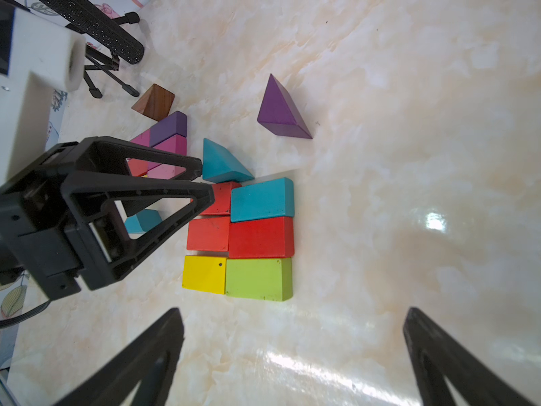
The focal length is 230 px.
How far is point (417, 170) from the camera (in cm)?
15.3
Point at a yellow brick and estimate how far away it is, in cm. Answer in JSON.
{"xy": [204, 274], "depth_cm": 21.7}
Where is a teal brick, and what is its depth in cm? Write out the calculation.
Position in the image: (262, 200)
Edge pixels: (260, 183), (263, 218)
Apparent span = sqrt((263 - 260)^2 + (218 - 183)^2) = 35 px
Real span: about 2.9 cm
Distance = focal length * real span / apparent span = 230 * 2.9 / 35 = 19.1 cm
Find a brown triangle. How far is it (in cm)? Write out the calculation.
Position in the image: (155, 101)
Edge pixels: (147, 116), (162, 87)
Apparent span = sqrt((162 - 147)^2 + (116 - 87)^2) = 33 px
Real span: about 4.3 cm
Distance = focal length * real span / apparent span = 230 * 4.3 / 33 = 30.0 cm
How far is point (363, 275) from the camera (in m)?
0.159
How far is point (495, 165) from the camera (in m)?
0.132
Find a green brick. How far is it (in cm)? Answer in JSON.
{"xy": [258, 279], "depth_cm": 18.5}
